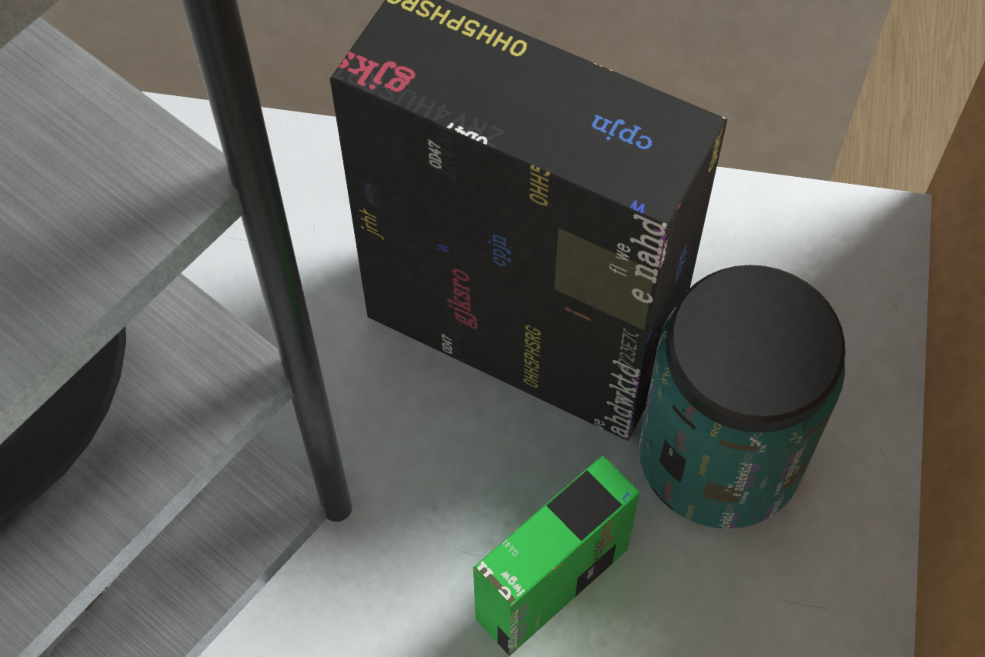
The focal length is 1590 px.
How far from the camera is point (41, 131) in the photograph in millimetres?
533

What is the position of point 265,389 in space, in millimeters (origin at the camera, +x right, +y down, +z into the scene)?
(-93, 25, 650)

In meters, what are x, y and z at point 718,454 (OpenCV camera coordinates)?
(0.101, 0.056, 0.709)

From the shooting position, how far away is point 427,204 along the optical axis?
707 mm

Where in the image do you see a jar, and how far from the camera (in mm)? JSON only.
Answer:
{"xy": [740, 395], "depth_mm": 682}

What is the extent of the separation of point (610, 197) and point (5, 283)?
0.786 feet

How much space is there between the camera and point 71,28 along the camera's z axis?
148.7 centimetres

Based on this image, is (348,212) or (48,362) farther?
(348,212)

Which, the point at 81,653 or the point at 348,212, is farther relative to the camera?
the point at 348,212

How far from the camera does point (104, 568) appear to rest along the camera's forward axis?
61.6 cm

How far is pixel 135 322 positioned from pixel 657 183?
22.5cm

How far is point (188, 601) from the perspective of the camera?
760 millimetres

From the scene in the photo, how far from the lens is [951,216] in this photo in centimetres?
81.9

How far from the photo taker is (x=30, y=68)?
1.789 ft

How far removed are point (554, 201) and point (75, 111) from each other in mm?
202

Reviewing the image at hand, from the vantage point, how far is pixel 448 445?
81.3cm

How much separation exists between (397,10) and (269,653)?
312mm

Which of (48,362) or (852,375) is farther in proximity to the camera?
(852,375)
